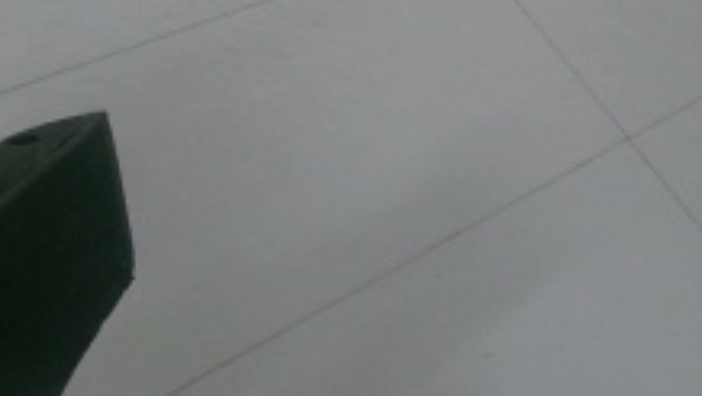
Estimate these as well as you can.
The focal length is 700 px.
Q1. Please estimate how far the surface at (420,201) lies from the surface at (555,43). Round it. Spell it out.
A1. Eight centimetres

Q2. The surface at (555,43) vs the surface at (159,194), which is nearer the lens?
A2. The surface at (159,194)

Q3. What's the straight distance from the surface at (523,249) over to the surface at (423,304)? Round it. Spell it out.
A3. Three centimetres

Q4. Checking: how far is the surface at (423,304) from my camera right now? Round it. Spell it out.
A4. Eighteen centimetres

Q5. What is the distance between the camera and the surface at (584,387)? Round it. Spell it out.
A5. Seventeen centimetres

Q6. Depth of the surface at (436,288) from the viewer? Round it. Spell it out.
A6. Eighteen centimetres

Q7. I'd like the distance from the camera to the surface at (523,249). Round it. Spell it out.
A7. Nineteen centimetres

